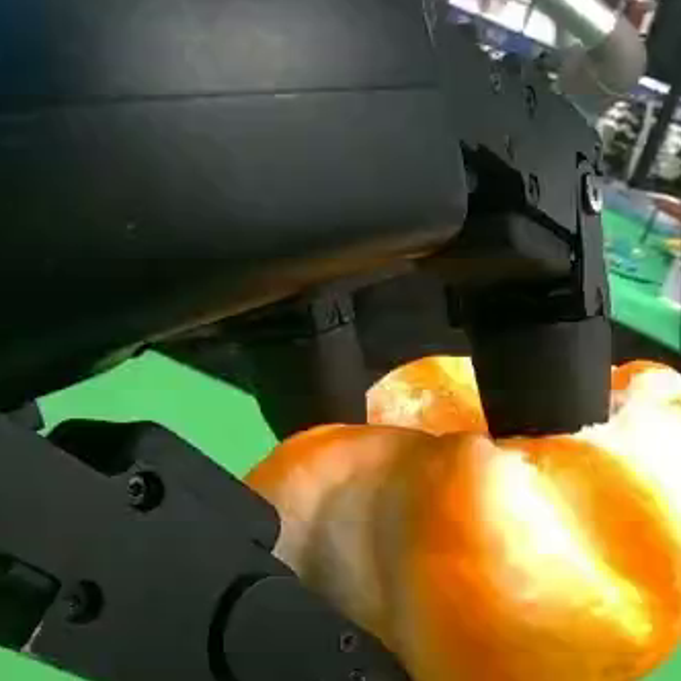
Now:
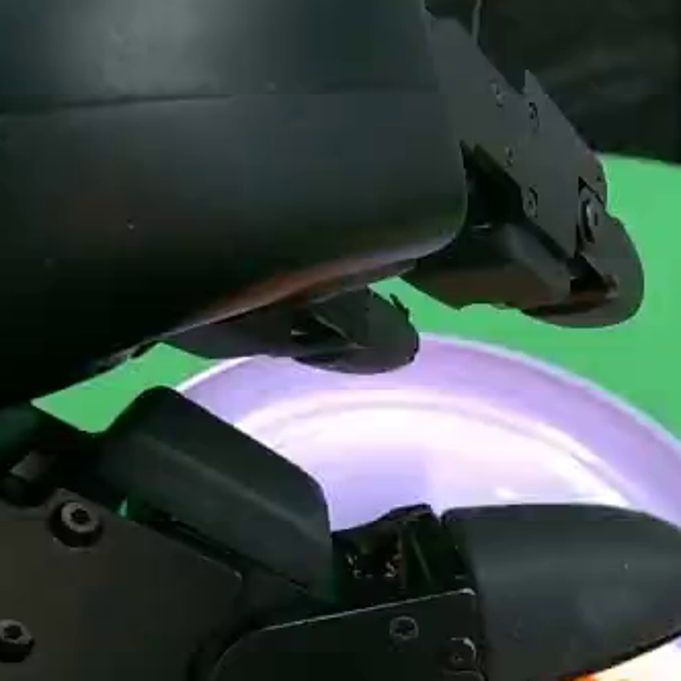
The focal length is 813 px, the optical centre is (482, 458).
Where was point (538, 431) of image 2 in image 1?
out of view
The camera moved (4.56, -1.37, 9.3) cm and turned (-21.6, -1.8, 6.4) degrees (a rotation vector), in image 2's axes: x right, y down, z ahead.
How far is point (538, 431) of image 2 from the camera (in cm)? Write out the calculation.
Same point in image 1: out of view, so can't triangulate
Depth by eye ≈ 27.6 cm
